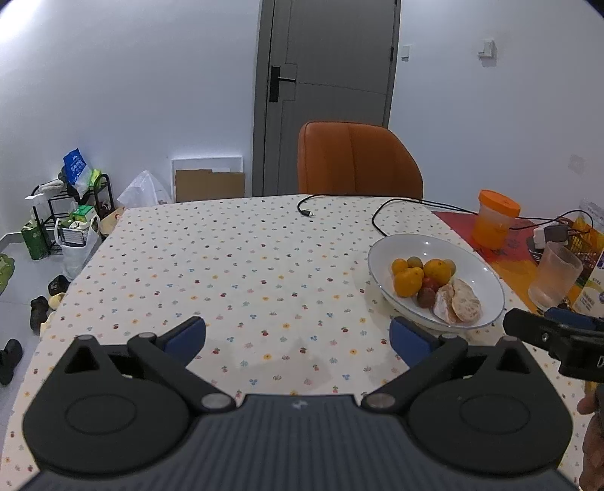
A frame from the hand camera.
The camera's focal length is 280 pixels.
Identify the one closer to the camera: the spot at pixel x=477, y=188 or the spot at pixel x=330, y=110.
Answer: The spot at pixel x=477, y=188.
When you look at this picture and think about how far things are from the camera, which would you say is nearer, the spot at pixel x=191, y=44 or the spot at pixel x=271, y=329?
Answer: The spot at pixel x=271, y=329.
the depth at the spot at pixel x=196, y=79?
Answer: 136 centimeters.
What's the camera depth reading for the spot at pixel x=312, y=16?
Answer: 125 centimeters.
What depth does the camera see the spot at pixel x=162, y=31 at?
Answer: 112 centimeters.
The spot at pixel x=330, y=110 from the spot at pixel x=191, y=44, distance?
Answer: 97 centimeters.
